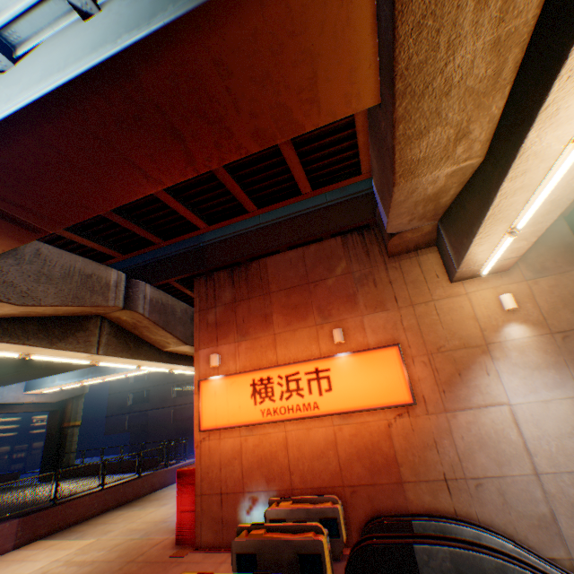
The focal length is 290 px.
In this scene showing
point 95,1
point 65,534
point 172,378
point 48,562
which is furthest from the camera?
point 172,378

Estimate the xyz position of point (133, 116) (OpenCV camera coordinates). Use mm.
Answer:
(-2267, -2518, 4230)

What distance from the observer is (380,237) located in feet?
32.0

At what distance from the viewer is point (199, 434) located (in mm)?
9578

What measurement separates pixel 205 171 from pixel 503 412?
29.1 ft

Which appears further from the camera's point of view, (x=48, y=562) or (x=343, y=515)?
(x=48, y=562)

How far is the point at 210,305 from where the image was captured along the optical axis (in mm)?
11141

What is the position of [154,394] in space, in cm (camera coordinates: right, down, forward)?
(-1816, 1472, 3941)

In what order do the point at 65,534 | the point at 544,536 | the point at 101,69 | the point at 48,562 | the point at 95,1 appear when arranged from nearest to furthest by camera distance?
the point at 101,69 → the point at 95,1 → the point at 544,536 → the point at 48,562 → the point at 65,534

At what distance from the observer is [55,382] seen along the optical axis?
81.3 ft

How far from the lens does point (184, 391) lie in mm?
38906

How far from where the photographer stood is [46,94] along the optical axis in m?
3.82

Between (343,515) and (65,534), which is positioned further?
(65,534)

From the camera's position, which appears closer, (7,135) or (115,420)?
(7,135)

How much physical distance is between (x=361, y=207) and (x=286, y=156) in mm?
4416

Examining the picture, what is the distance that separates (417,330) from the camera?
8.41 m

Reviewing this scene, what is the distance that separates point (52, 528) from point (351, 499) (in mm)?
12512

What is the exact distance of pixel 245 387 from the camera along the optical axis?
939 cm

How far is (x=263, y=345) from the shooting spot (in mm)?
9867

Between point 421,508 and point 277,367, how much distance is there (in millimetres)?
5106

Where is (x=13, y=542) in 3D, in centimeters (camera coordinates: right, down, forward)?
(-990, 922, 1037)

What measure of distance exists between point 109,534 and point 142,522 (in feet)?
3.88

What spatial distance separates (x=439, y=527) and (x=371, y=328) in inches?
191
